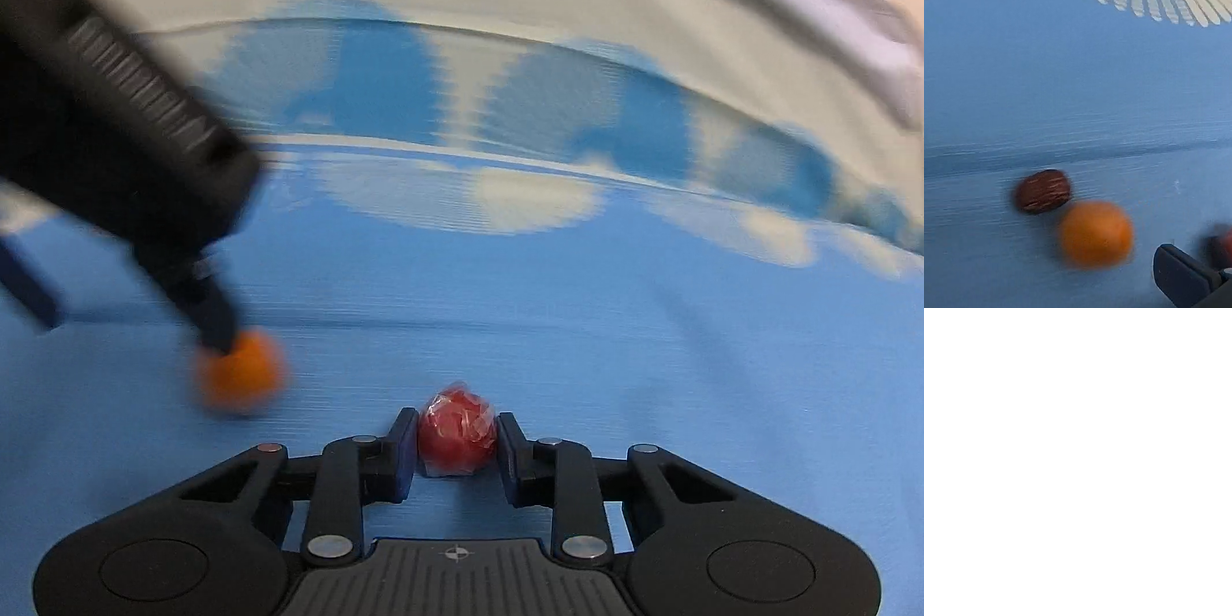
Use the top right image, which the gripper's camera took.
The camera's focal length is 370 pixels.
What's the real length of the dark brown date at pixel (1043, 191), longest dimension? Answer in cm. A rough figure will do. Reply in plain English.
From one end to the other, the dark brown date at pixel (1043, 191) is roughly 3 cm.
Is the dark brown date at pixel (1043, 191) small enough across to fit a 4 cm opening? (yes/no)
Yes
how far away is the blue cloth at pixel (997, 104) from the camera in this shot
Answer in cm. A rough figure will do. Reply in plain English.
From the lens, the blue cloth at pixel (997, 104) is about 23 cm away.
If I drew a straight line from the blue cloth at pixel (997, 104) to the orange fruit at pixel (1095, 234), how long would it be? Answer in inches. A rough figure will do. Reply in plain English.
The blue cloth at pixel (997, 104) and the orange fruit at pixel (1095, 234) sit about 4 in from each other.
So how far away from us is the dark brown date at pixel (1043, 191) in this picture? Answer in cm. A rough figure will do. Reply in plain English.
Along the camera's viewing axis, the dark brown date at pixel (1043, 191) is 20 cm out.
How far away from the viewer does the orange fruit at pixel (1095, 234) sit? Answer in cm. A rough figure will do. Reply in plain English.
From where the picture was taken, the orange fruit at pixel (1095, 234) is about 18 cm away.
